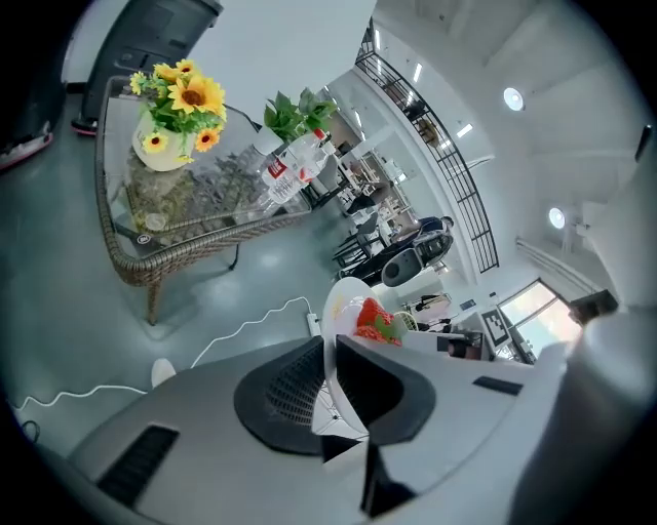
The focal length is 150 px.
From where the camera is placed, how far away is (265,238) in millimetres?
1251

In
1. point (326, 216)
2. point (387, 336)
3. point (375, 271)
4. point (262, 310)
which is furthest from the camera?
point (326, 216)

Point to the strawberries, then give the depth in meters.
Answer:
(377,324), 0.147 meters

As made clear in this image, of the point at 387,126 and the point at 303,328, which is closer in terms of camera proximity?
the point at 303,328

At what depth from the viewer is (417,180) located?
4.008m

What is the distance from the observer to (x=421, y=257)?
1404mm

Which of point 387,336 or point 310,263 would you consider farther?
point 310,263

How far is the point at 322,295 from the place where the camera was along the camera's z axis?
5.111 ft

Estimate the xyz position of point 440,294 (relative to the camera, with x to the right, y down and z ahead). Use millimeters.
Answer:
(3489, 1022, 4223)

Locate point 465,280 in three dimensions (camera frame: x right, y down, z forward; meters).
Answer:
(4.663, 0.623, 4.322)

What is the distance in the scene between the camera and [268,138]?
1.441ft

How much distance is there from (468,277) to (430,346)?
19.797ft

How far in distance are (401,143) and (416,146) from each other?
1.382 ft

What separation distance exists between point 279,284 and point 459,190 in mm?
5420

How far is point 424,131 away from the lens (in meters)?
3.463

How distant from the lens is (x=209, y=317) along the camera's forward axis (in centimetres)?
64.8

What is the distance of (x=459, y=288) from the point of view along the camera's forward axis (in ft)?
14.181

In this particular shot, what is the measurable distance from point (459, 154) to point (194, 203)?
585.9cm
